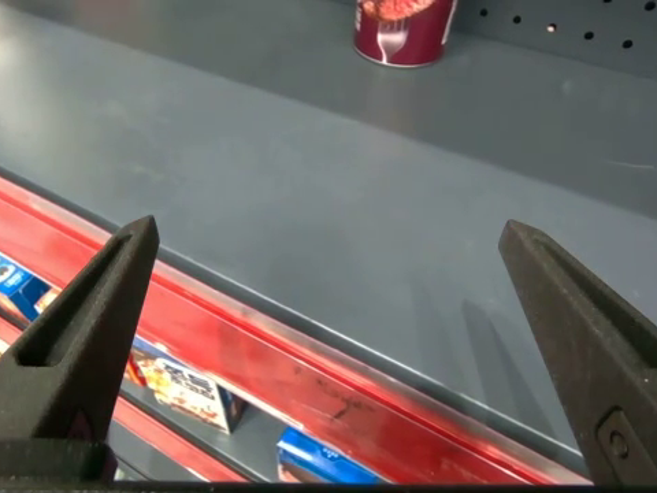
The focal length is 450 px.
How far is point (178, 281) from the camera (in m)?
0.21
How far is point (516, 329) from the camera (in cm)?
19.5
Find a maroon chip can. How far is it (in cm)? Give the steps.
Position in the image: (401, 26)
Edges: (356, 33), (448, 33)
Apparent span = 448 − 356 = 92 px
True span ≈ 7.1 cm
Distance from the camera = focal length × true span / apparent span = 450 × 7.1 / 92 = 34.7 cm
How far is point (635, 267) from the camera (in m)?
0.22
